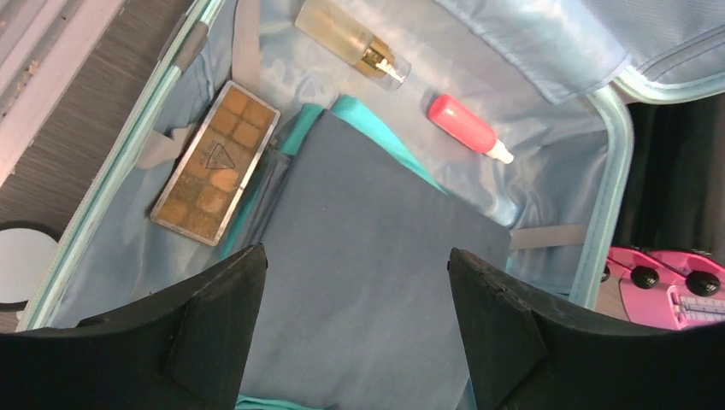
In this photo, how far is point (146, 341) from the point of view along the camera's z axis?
0.07m

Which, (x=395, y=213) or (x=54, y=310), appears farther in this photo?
(x=395, y=213)

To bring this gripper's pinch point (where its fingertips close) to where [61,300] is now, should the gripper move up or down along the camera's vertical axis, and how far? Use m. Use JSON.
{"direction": "down", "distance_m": 0.029}

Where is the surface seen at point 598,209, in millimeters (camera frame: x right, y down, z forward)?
(256, 4, 398)

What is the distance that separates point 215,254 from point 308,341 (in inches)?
3.93

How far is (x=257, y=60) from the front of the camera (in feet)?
0.99

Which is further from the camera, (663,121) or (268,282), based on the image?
(663,121)

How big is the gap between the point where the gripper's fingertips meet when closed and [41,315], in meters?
0.15

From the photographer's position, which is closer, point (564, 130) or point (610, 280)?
point (564, 130)

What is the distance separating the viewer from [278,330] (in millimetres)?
274

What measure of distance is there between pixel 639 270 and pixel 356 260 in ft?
1.33

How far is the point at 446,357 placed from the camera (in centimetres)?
34.5

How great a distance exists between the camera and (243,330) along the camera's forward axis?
12.0 cm

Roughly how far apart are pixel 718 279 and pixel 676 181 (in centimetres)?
12.5

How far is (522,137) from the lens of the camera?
1.556ft

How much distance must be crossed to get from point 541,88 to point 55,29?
45.2 cm

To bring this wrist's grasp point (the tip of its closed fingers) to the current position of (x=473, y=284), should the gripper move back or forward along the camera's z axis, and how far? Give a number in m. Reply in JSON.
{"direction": "back", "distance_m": 0.034}

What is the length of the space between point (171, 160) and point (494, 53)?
327mm

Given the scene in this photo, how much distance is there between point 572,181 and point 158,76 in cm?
43.1

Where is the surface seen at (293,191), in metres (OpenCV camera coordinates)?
(-0.053, -0.011, 0.282)

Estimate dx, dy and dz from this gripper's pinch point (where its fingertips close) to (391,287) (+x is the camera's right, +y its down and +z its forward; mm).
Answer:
(28, 52, 169)

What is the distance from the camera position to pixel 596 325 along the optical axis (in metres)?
0.07

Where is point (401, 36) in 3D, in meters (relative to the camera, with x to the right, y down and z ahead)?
(0.041, -0.177, 0.384)

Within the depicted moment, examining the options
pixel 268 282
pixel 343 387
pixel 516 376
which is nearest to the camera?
pixel 516 376

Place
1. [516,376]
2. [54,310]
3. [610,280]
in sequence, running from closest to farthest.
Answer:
[516,376] → [54,310] → [610,280]

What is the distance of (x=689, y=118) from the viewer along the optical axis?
1.355 feet

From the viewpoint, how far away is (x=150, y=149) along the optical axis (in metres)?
0.21
